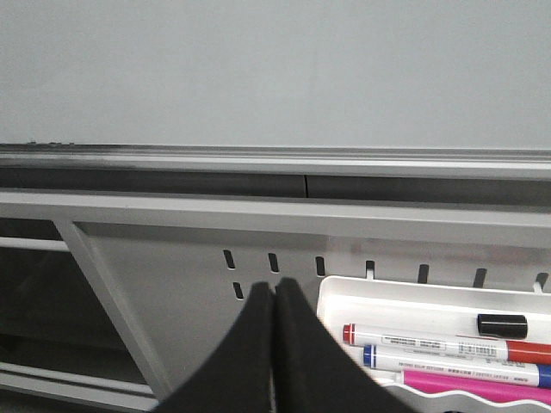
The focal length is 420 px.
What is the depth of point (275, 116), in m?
0.264
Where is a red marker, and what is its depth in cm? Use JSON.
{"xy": [448, 343], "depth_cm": 30.2}
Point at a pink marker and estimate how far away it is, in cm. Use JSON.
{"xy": [482, 388], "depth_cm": 27.7}
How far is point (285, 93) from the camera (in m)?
0.252
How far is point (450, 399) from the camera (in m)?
0.278
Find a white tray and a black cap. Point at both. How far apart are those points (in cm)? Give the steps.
White tray: at (405, 297), depth ≈ 33.3 cm
Black cap: at (501, 325), depth ≈ 30.8 cm
Gap across the image ≈ 6.4 cm
Depth gap = 33.3 − 30.8 = 2.5 cm
Distance = √(gap across the image² + depth gap²) = √(6.4² + 2.5²) = 6.9 cm
